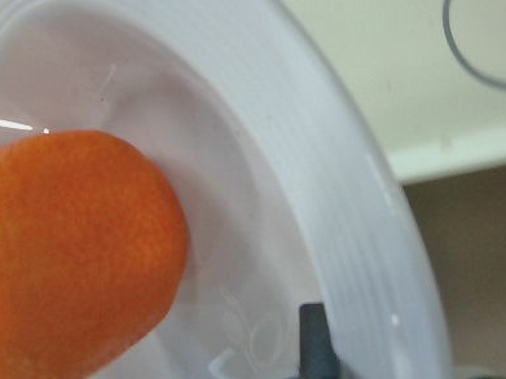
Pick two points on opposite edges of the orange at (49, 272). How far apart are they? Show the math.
Actual span ~ 6.5 cm
Opposite edges: (6, 146), (85, 375)
Apparent span = sqrt((85 - 6)**2 + (375 - 146)**2) = 242 px
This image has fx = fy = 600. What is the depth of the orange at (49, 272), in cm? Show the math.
Distance = focal length * actual span / apparent span = 600 * 6.5 / 242 = 16.1 cm
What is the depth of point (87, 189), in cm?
16.5
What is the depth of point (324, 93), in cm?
10.8
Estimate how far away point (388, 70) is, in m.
0.214
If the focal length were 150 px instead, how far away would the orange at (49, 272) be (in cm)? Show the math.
Distance = focal length * actual span / apparent span = 150 * 6.5 / 242 = 4.0 cm
